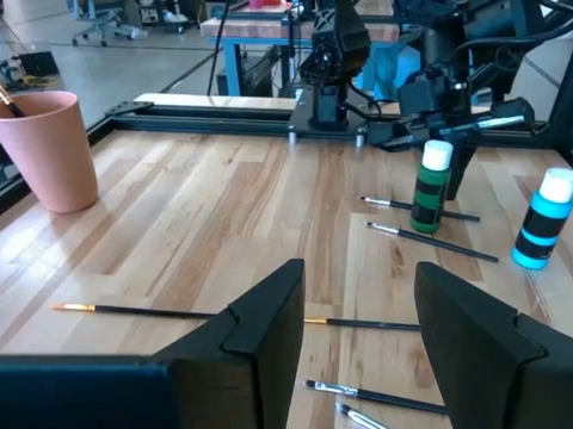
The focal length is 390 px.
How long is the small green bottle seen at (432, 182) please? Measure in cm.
9.9 cm
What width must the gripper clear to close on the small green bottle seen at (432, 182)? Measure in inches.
1.2 in
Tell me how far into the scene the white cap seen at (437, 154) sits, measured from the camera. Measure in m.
0.379 m
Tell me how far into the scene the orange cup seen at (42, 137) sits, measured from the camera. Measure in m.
0.389 m
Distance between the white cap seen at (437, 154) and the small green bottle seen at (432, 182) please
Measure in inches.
1.2 in
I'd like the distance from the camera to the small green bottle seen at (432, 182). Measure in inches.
15.4 in
